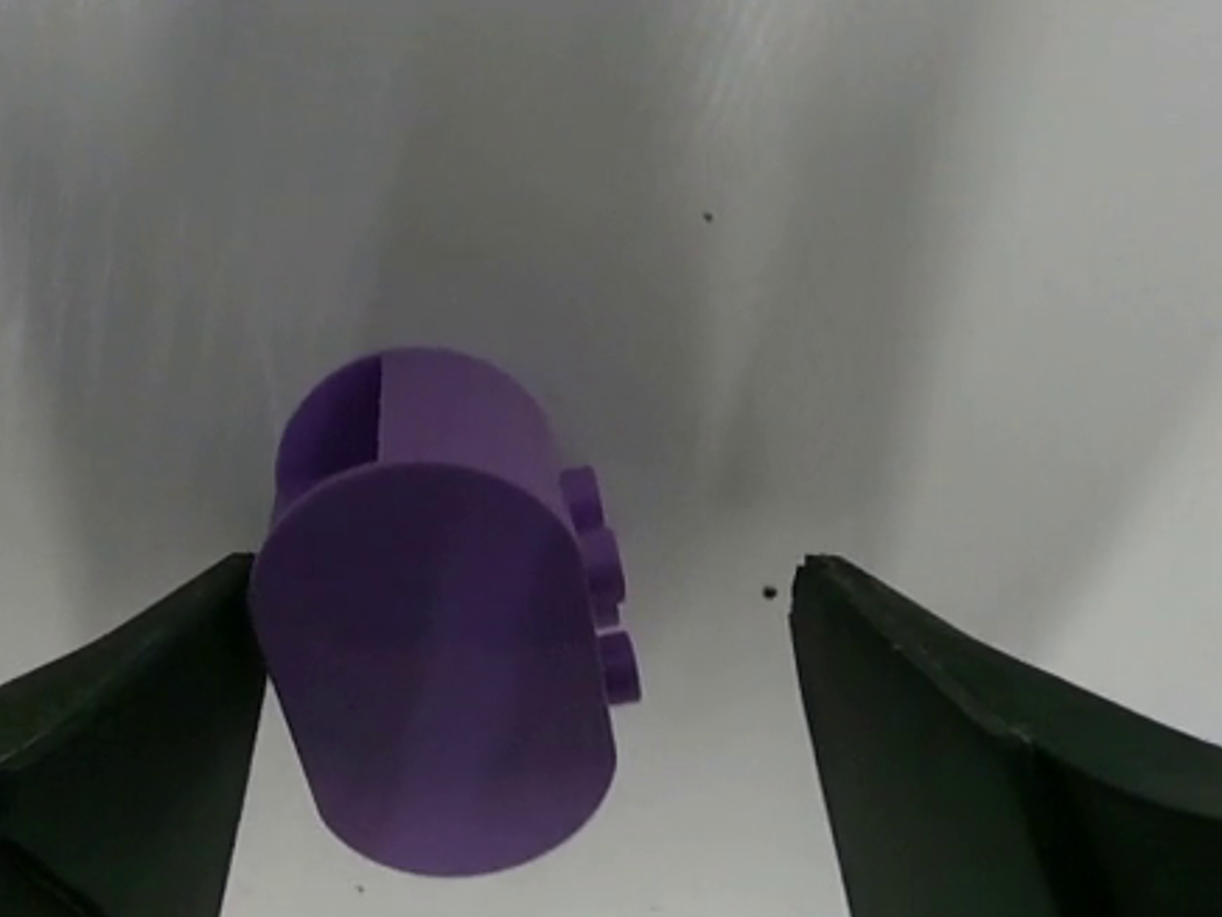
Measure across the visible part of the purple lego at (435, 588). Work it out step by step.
Physical size ≈ 6.6 cm
Opposite edges: (360, 361), (526, 861)
Apparent size = √((526 - 360)² + (861 - 361)²) = 527 px
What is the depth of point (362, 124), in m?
0.129
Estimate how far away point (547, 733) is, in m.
0.130
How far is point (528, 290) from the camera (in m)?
0.140
